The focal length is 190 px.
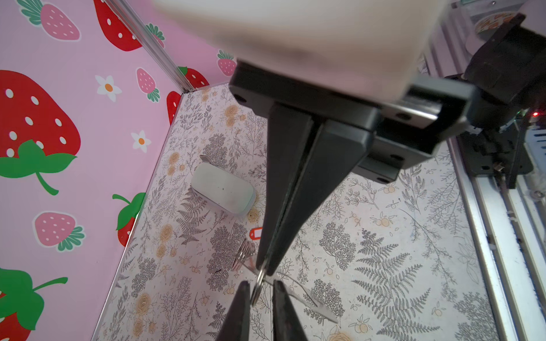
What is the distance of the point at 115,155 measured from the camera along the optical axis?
0.51 metres

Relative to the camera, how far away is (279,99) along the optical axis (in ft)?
0.29

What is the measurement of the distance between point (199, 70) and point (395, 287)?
2.573 feet

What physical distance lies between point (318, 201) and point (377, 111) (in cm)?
4.2

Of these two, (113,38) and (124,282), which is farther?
(113,38)

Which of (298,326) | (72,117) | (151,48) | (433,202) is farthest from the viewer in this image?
(151,48)

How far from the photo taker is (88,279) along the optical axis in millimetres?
431

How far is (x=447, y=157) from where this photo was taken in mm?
354

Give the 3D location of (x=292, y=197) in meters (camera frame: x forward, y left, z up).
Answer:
(0.092, -0.009, -0.012)

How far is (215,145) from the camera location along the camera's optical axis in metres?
0.55

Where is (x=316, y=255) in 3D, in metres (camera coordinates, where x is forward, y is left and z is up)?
(0.346, -0.077, -0.144)

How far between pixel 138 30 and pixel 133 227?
0.54 metres

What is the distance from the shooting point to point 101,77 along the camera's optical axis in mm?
493

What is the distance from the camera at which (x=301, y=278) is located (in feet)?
1.11

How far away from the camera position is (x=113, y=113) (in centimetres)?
51.3

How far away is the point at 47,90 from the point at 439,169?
2.562 feet

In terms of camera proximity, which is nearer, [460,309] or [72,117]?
[460,309]

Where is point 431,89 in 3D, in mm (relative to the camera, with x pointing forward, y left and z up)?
(80, -61, 29)

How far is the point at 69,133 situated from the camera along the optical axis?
16.59 inches

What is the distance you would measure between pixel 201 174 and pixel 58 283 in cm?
37.1

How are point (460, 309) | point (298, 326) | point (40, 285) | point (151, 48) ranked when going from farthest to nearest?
point (151, 48), point (40, 285), point (460, 309), point (298, 326)

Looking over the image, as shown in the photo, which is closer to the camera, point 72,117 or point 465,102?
point 465,102

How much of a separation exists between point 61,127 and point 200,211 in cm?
34.8
